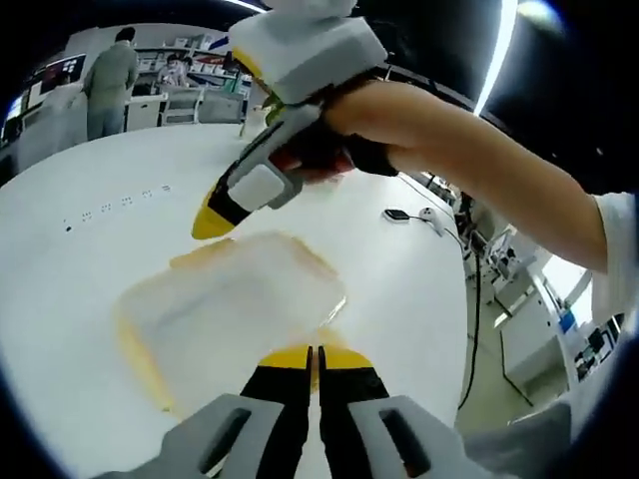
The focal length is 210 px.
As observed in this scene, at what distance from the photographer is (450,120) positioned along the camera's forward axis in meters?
0.071

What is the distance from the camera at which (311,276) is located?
0.287 metres

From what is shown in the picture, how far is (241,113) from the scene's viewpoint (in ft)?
7.200

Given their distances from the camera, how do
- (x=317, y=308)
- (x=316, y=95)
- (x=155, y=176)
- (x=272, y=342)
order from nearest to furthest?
(x=316, y=95) < (x=272, y=342) < (x=317, y=308) < (x=155, y=176)

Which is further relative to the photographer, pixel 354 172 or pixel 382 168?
pixel 354 172

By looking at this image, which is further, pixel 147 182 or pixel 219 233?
pixel 147 182

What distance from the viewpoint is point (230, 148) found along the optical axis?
0.574 metres

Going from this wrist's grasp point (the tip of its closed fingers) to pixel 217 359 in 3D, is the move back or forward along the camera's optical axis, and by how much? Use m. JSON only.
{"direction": "forward", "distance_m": 0.033}

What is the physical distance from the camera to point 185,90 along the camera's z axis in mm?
1669

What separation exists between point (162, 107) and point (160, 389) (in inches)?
116.26

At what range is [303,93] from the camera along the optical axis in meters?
0.078

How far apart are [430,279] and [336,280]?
0.795 ft

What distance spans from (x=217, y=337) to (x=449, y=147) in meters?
0.229

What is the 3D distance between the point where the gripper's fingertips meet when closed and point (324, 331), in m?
0.112

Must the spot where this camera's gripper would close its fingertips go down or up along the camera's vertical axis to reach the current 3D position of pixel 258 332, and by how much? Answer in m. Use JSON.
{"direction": "down", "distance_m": 0.036}

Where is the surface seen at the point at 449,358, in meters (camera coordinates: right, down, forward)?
(0.210, 0.174, 0.247)

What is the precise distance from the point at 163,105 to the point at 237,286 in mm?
2868

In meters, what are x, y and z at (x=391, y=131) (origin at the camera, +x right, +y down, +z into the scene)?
(0.036, -0.056, 0.085)

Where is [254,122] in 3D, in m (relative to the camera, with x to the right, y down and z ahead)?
(-0.227, -0.462, 0.658)

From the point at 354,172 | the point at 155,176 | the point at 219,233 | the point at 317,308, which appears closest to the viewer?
the point at 219,233

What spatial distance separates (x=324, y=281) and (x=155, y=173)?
16.19 inches

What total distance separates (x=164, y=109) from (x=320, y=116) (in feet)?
9.621

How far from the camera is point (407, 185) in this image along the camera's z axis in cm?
116.3

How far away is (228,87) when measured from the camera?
2.808 metres

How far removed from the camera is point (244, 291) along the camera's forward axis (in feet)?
0.745

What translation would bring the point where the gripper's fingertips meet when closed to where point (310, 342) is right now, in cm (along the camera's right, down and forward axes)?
(-0.3, 5.1, 8.5)

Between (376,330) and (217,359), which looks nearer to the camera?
(217,359)
